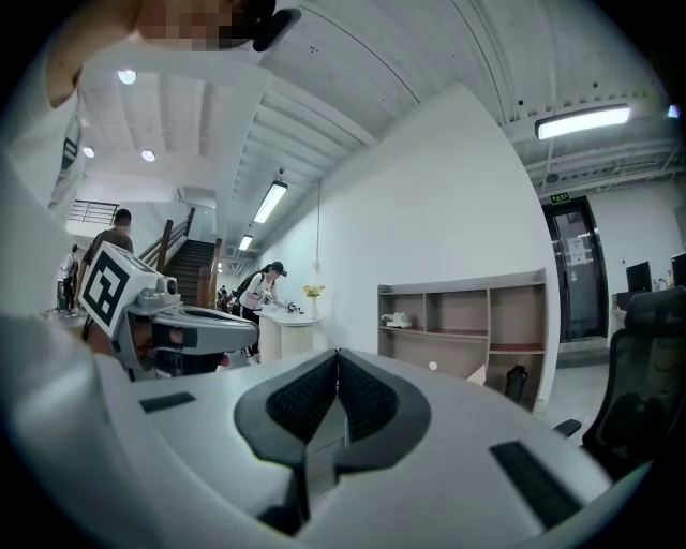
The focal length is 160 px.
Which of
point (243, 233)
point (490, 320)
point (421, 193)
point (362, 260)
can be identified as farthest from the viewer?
point (243, 233)

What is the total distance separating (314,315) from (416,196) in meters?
1.33

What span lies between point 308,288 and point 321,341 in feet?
2.26

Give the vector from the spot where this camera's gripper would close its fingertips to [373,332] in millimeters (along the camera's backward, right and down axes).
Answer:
(-1108, 255, 428)

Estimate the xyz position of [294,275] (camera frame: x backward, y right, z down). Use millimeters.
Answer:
(-2545, -771, 50)

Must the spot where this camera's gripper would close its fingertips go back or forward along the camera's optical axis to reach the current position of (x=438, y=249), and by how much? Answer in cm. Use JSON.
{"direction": "forward", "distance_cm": 78.5}

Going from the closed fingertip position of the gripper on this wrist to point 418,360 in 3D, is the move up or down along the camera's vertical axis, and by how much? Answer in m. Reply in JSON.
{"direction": "down", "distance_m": 0.505}

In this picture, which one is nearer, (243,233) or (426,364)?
(426,364)

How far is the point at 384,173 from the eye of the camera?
4.192 feet

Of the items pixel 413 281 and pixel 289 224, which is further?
pixel 289 224

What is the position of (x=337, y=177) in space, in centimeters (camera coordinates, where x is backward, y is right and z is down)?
(-186.7, -6.2, -119.1)

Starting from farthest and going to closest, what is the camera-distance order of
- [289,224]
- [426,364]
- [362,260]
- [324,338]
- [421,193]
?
[289,224], [324,338], [362,260], [421,193], [426,364]

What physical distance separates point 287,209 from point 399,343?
120.32 inches

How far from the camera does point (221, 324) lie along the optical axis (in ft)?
0.45

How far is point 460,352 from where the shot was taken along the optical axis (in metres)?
0.71

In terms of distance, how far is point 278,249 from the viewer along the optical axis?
343.4 cm

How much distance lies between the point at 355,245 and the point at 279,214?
2.48 metres

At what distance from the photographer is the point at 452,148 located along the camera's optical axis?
80.1cm

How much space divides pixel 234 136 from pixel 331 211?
139.8cm

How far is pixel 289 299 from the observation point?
8.456 ft

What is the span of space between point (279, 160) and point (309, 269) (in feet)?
4.98

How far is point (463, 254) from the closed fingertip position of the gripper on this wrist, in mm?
964

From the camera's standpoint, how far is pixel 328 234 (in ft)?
6.11

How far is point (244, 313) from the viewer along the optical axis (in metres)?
1.98

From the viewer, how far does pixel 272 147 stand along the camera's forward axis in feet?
5.14

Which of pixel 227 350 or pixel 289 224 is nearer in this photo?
pixel 227 350

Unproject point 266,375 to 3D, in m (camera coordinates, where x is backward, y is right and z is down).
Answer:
(-0.069, -0.038, 0.052)
